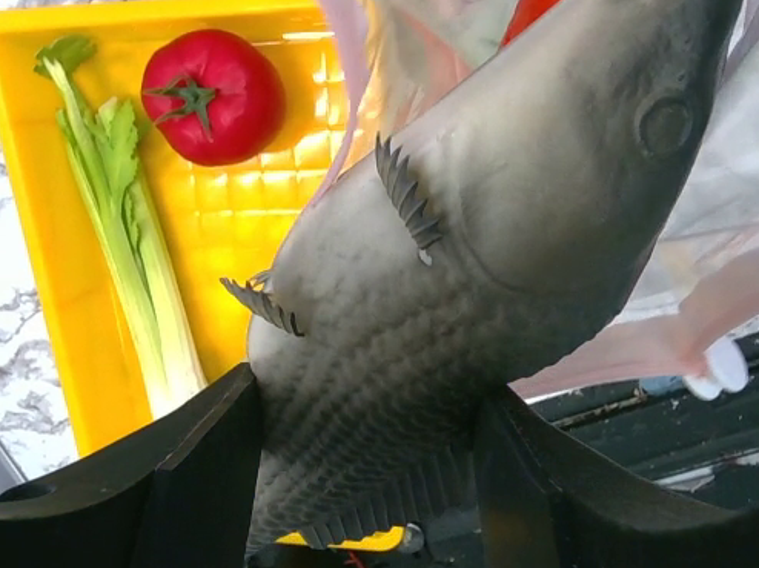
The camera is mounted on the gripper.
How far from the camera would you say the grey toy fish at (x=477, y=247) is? 0.102 meters
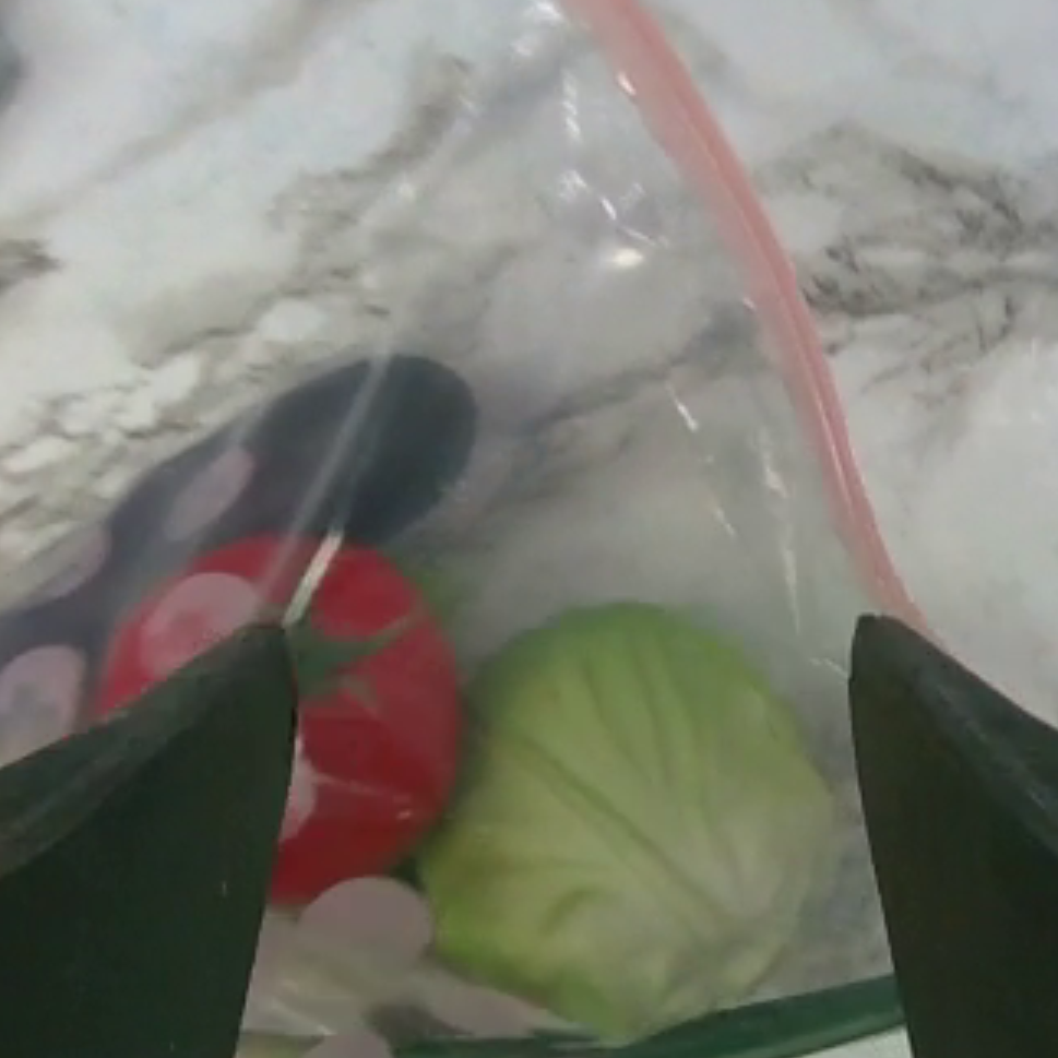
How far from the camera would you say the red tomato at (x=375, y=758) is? 0.267 meters
